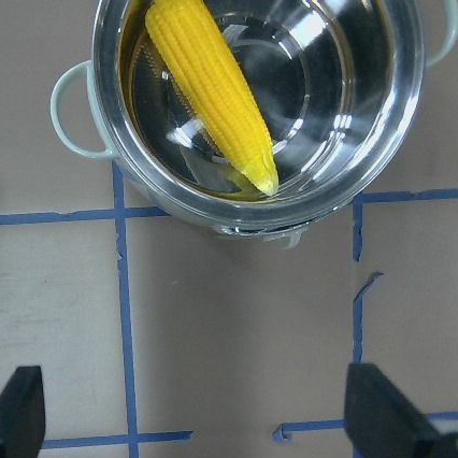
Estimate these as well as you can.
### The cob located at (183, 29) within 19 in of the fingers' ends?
yes

